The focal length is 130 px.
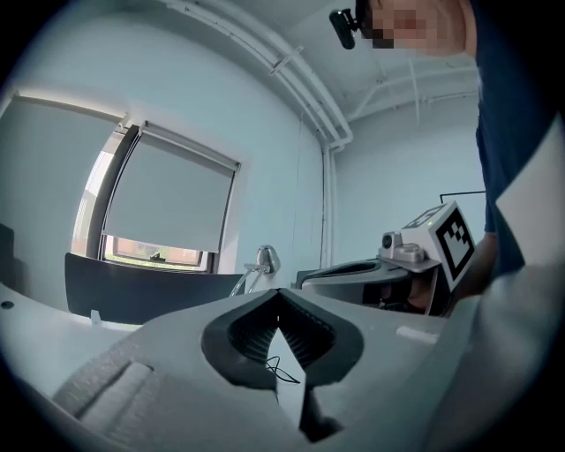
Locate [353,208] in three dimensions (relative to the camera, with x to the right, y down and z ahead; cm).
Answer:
(92.4, -20.1, 159.4)

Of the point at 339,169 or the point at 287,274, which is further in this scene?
the point at 339,169

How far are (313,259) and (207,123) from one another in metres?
1.490

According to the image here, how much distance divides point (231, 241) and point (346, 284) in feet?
2.580

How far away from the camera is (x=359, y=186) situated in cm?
159.5

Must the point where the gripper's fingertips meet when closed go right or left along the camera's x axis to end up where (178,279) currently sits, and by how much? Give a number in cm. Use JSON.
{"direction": "left", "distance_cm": 43.2}

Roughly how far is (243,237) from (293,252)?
0.506 m

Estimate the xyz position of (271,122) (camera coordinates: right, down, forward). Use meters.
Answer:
(-0.099, -0.972, 1.085)

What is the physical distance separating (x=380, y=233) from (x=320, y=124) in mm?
1632

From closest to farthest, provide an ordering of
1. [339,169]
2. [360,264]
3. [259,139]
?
1. [360,264]
2. [259,139]
3. [339,169]

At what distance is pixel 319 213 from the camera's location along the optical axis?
152.4cm

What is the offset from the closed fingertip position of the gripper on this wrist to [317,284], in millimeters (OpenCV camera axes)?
(21, -3, -7)

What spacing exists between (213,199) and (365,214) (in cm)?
162.9

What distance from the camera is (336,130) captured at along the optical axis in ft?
5.761

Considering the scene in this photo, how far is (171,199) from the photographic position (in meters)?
0.654

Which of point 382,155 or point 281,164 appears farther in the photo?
point 382,155

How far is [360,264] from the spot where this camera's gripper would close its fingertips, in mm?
91

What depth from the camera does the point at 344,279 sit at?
3.90 inches

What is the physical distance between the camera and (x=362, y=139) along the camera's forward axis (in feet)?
5.459

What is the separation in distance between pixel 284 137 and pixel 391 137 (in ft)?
5.192

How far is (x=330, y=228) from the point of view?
152.6 cm

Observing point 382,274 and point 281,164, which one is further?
point 281,164

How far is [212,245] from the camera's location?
0.826m

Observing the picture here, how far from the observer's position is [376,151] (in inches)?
59.22

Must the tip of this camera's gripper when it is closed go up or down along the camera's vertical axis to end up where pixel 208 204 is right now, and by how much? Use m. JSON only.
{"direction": "up", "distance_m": 0.188}

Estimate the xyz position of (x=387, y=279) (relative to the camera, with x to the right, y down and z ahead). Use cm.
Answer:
(7.9, 4.1, 8.0)

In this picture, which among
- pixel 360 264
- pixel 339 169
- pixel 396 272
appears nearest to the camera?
pixel 396 272
